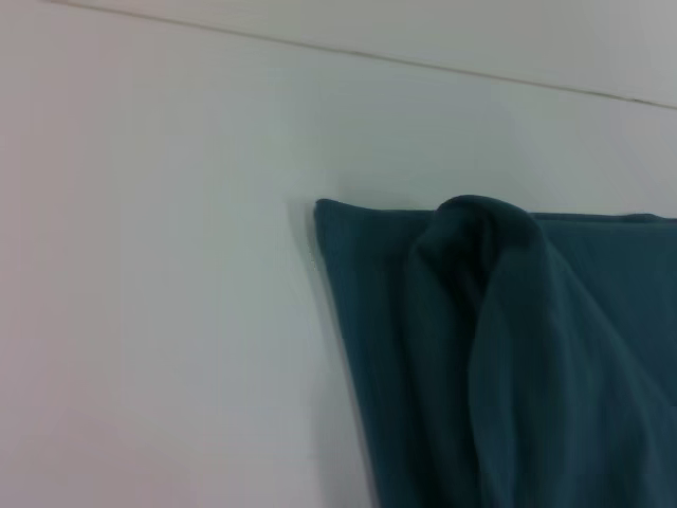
Estimate the camera's range to the spot at pixel (629, 200).
0.323 metres.
Estimate the camera's range to the spot at pixel (505, 89).
0.332 metres.
Estimate the camera's range to the spot at pixel (386, 182).
0.270 metres.
Estimate the camera's range to the spot at pixel (391, 268).
0.245 metres.
Estimate the camera's range to the spot at pixel (586, 54).
0.377 metres.
Estimate the camera's range to the spot at pixel (634, 43).
0.404 metres.
How far apart, point to point, are the spot at pixel (144, 270) and the spot at pixel (586, 54)?
0.293 metres.
